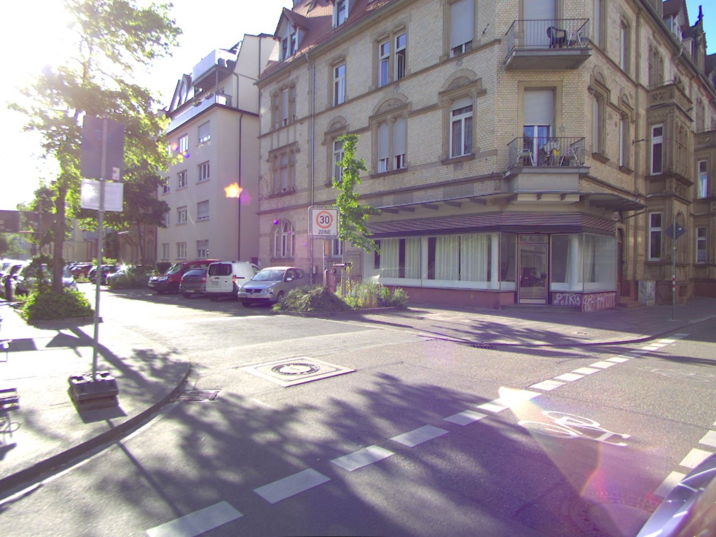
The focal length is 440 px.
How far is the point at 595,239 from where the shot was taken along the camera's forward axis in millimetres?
17751

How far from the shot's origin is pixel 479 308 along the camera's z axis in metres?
15.4

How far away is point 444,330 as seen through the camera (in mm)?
10494

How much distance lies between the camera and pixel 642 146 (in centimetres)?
1965

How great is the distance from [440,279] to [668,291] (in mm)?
10227

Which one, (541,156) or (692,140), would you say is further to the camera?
(692,140)

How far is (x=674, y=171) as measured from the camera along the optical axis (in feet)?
64.0

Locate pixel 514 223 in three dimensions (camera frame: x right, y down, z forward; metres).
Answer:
(5.34, -1.47, 15.51)

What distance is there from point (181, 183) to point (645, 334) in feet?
115

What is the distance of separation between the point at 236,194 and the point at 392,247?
1715cm

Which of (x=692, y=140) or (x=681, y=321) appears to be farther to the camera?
(x=692, y=140)

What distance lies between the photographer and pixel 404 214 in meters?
18.7

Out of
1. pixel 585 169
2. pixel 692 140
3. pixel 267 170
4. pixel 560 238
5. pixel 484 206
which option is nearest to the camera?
pixel 585 169

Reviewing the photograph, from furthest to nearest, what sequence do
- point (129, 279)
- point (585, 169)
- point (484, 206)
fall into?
point (129, 279) → point (484, 206) → point (585, 169)

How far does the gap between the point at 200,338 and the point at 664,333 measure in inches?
426

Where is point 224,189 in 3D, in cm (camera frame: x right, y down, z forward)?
(-976, -554, 3198)

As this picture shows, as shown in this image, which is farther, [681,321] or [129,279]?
[129,279]

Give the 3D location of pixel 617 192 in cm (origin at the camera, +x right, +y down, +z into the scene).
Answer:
(1006, -286, 1782)

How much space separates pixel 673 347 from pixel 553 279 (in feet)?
23.3

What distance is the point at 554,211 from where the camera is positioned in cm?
1538

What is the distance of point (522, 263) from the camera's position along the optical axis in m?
19.9

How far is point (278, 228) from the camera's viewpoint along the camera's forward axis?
84.5 ft

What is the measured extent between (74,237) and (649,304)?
75090 mm
